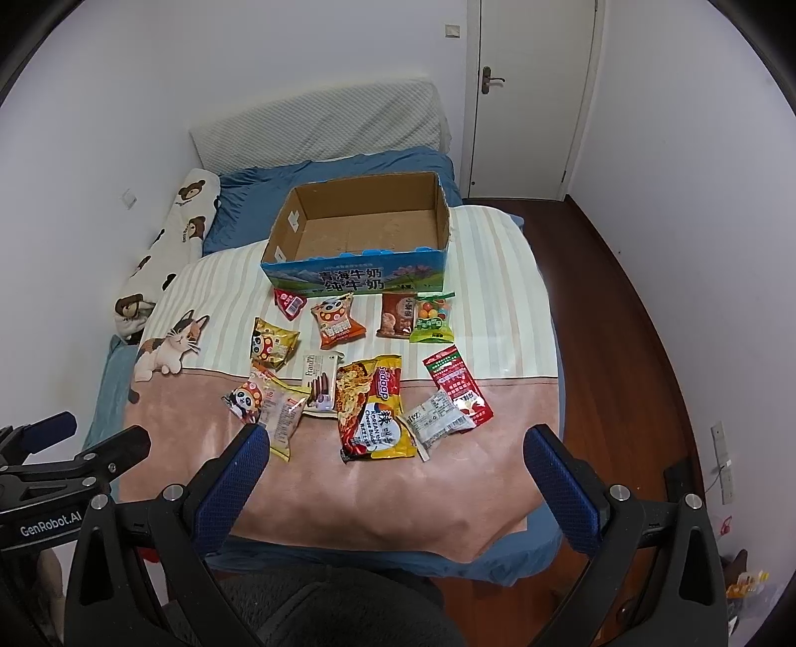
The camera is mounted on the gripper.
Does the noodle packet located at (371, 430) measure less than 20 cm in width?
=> Yes.
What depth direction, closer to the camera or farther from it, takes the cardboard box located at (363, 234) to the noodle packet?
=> Closer.
